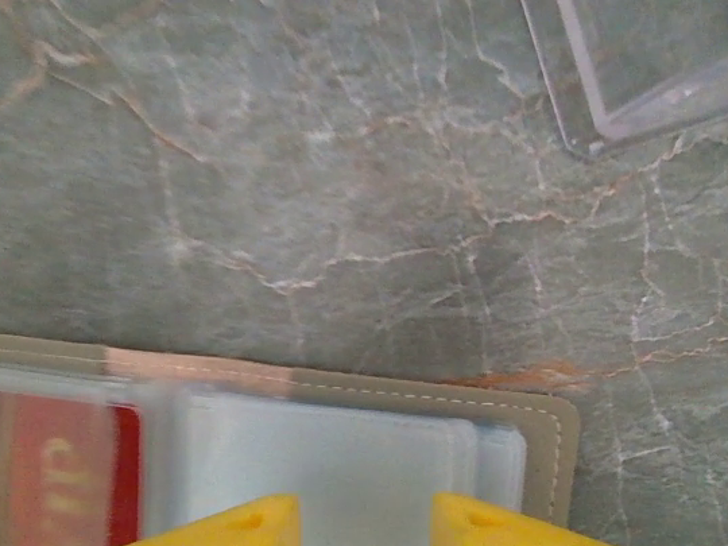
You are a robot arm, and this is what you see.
The side offset from the fingertips to the thin credit card works out to 0.077 meters left.
In the pointing direction, the distance still to close between the jaws and the thin credit card is 0.027 meters.
